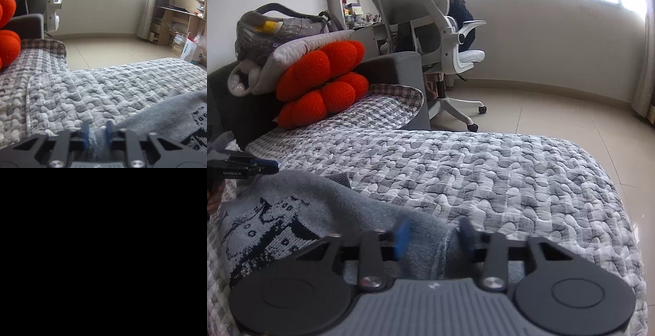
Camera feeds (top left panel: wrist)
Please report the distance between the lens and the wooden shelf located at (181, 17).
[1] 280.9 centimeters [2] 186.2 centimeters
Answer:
[2] 186.2 centimeters
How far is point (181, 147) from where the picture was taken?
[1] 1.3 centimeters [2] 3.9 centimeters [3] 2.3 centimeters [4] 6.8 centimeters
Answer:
[4] 6.8 centimeters
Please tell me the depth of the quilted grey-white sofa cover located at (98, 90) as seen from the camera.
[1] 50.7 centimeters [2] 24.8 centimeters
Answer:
[2] 24.8 centimeters
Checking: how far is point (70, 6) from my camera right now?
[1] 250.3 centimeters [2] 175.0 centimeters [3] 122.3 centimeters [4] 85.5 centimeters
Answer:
[2] 175.0 centimeters
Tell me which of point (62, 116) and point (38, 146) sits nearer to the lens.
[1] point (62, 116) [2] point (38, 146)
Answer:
[2] point (38, 146)
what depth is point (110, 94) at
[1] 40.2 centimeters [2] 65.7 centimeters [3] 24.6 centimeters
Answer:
[3] 24.6 centimeters
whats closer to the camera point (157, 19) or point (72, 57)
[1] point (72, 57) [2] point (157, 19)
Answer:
[1] point (72, 57)
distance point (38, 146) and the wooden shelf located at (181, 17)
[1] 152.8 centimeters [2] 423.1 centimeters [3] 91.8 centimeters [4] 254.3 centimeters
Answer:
[4] 254.3 centimeters
